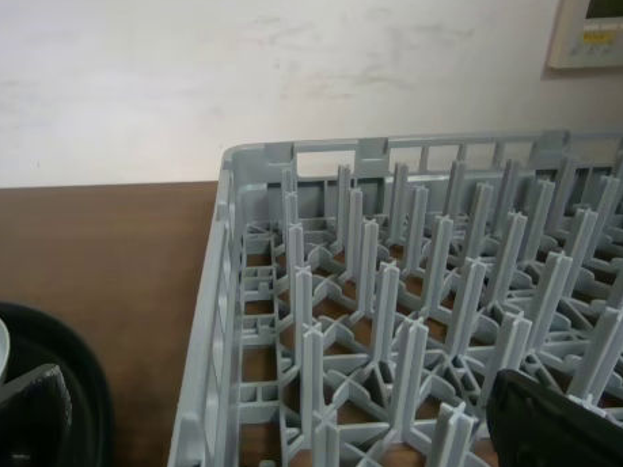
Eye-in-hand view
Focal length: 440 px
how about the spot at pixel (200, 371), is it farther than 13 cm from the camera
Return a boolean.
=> True
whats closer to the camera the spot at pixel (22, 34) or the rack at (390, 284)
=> The rack at (390, 284)
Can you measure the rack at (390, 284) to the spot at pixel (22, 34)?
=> 54.6 cm
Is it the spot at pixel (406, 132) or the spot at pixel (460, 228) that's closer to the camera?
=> The spot at pixel (460, 228)
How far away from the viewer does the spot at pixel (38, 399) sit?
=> 8.0 cm
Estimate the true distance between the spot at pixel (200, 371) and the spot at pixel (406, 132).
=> 49.7 cm
